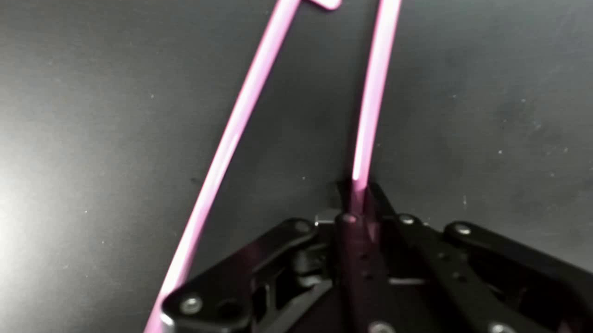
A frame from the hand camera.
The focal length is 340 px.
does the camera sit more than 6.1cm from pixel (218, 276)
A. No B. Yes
B.

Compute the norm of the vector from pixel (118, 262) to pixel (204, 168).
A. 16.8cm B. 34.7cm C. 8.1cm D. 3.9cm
C.

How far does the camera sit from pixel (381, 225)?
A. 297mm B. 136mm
B.

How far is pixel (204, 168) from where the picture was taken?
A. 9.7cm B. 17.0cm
B.

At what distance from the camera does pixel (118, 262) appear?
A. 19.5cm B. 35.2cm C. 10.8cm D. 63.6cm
A.

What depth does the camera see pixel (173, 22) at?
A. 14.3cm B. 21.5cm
A.

